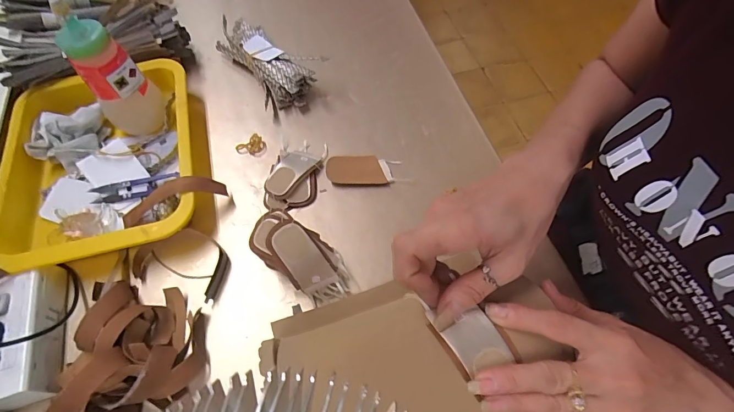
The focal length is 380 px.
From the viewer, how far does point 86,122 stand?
0.449 metres

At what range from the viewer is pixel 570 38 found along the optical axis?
1695 millimetres

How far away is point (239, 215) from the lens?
0.430 m

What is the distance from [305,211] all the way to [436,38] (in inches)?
57.69

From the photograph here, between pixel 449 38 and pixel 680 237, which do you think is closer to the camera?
pixel 680 237

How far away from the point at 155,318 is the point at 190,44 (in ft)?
1.270

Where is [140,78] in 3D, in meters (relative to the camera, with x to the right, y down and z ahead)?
(-0.256, -0.144, 0.431)

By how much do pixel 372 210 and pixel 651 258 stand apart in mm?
251

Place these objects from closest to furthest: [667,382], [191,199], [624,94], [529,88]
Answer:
[667,382] < [624,94] < [191,199] < [529,88]

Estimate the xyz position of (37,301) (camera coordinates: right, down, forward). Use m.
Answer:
(-0.300, 0.087, 0.348)

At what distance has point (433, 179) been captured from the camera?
1.431 ft

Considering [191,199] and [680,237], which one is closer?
[680,237]

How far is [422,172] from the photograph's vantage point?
0.440 metres

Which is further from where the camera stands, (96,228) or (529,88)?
(529,88)

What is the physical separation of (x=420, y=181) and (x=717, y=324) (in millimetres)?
275

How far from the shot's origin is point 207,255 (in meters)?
0.401

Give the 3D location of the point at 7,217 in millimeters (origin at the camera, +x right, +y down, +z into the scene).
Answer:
(-356, 11, 378)

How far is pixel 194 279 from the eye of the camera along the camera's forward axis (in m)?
0.385

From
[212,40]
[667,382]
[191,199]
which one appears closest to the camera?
[667,382]

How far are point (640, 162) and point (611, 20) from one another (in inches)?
77.79

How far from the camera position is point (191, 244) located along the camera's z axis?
1.350ft

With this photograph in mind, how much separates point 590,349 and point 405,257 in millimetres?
128

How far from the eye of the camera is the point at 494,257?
9.75 inches
